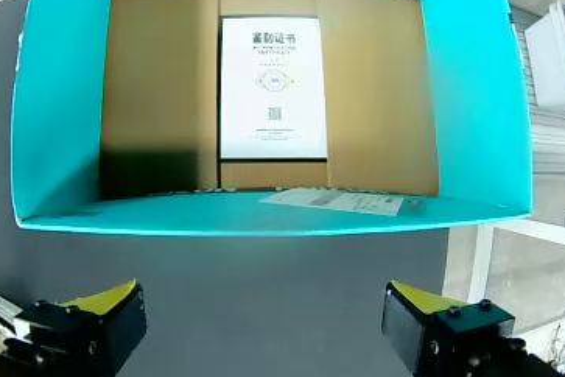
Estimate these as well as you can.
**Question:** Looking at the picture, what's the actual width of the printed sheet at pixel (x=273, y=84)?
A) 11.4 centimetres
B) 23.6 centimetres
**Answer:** A

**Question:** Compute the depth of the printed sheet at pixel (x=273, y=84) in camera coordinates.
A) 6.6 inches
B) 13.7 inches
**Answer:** B

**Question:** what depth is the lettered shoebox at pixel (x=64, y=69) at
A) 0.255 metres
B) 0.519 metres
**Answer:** A

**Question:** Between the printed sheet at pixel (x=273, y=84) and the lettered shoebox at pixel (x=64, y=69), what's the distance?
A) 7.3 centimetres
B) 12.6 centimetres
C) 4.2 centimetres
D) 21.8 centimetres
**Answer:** D

